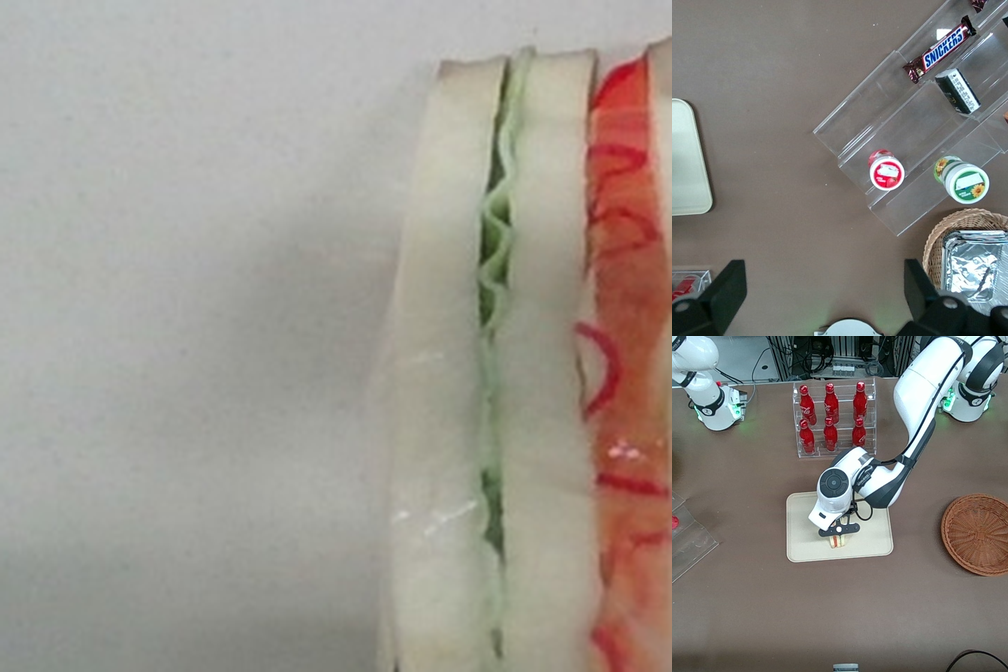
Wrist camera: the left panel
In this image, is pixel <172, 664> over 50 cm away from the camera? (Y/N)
N.

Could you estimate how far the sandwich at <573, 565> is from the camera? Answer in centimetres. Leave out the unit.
13.1

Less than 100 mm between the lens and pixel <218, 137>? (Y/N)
N.

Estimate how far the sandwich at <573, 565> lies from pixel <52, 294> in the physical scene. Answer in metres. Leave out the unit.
0.126

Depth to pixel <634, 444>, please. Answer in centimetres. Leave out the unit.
13.3

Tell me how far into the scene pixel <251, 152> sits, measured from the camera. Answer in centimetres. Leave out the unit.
21.3

